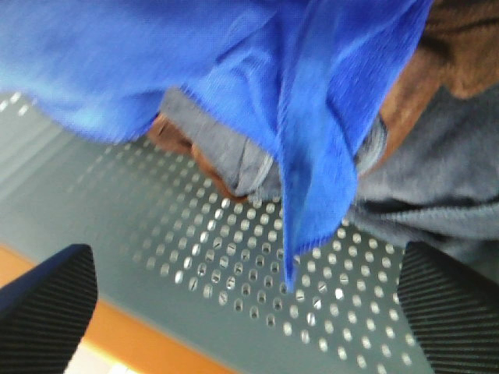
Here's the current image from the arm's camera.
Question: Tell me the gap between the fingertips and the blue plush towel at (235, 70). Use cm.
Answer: My estimate: 12.8 centimetres.

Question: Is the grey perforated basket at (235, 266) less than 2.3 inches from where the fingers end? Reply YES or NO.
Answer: NO.

